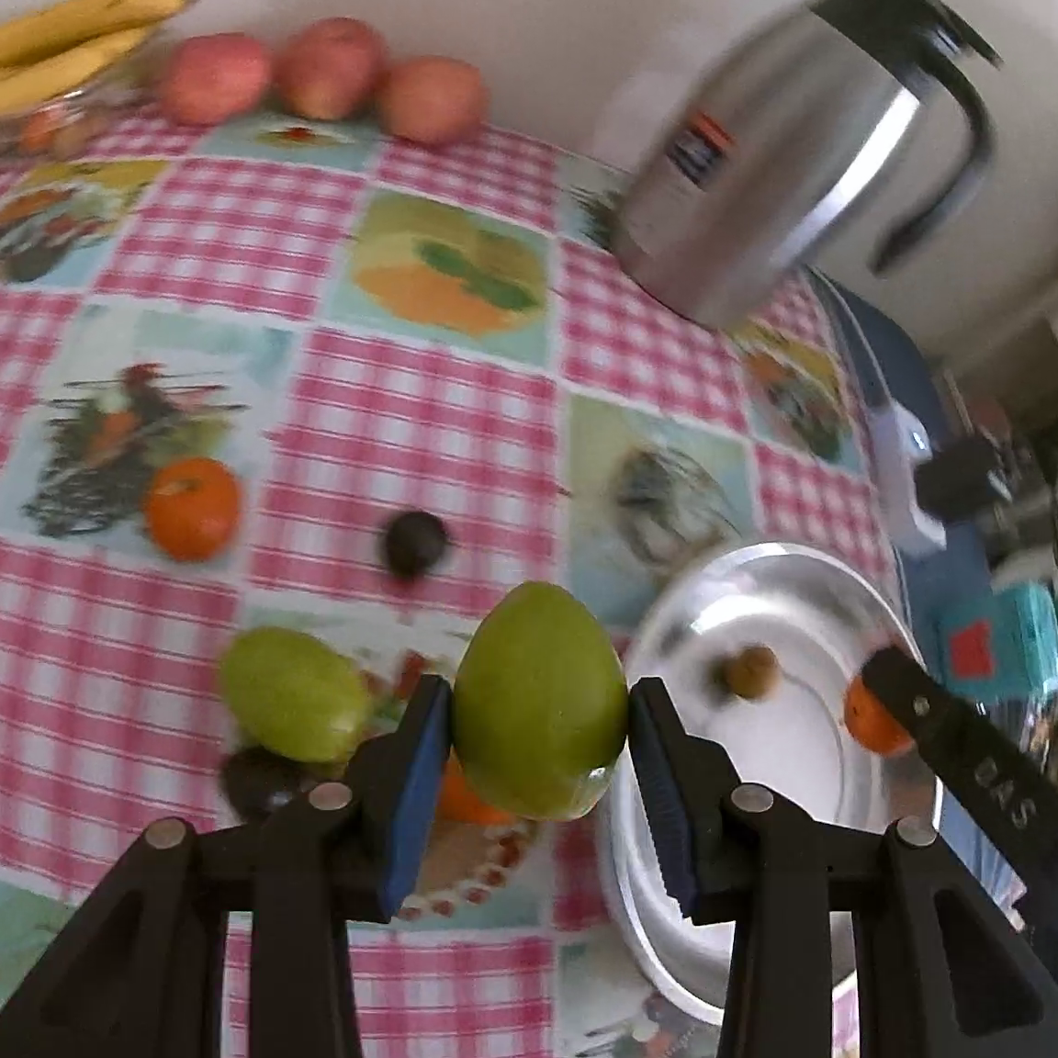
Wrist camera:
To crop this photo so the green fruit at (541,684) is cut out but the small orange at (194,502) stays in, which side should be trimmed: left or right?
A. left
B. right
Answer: B. right
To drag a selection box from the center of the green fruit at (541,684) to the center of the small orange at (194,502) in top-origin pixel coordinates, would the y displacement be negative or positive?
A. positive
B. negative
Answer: B. negative
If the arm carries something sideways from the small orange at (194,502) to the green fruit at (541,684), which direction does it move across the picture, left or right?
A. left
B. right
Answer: B. right
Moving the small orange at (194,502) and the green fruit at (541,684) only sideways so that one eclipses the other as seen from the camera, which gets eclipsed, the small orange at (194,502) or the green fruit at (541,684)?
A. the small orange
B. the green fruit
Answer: A. the small orange
